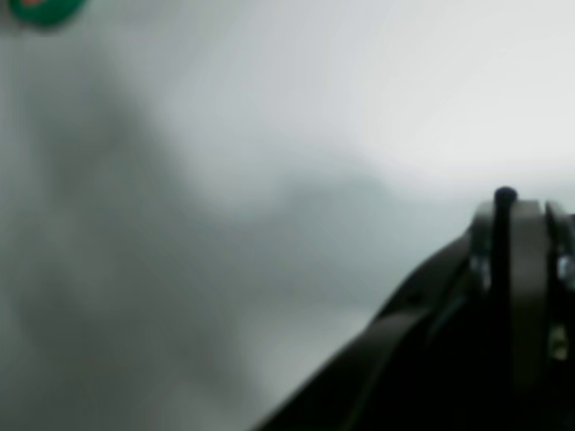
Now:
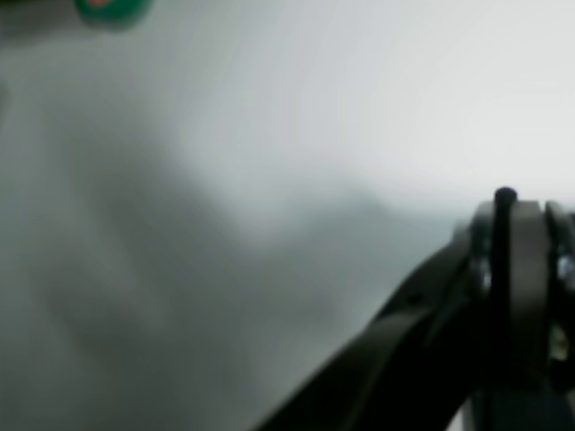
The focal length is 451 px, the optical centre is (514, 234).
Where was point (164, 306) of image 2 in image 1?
[48, 373]
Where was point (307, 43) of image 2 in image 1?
[264, 88]
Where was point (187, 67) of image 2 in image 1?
[117, 91]
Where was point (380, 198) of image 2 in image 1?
[326, 279]
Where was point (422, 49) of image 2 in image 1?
[395, 118]
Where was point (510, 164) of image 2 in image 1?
hidden
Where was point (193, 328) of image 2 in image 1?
[81, 403]
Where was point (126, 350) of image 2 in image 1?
out of view
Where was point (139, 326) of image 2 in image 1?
[14, 393]
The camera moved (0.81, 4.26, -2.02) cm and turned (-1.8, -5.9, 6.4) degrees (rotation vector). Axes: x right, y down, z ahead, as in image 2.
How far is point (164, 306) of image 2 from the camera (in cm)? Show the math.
In image 1: (48, 373)
Lens distortion: too large to triangulate
Estimated depth ≈ 26.1 cm
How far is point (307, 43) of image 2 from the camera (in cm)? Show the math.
In image 1: (264, 88)
Lens distortion: small
Without the rotation = (264, 88) rotated by (1.8, 5.9, -6.4) degrees = (305, 105)
Shift in y = 105 - 43 = 62 px
Pixels from centre = 105 - 234 = -129 px
Depth = (focal length * move down - pixels from centre * move ahead) / shift = (451 * 4.26 - (-129) * (-2.02)) / 62 = (1921.26 - 260.58) / 62 = 1660.68 / 62 = 26.8 cm
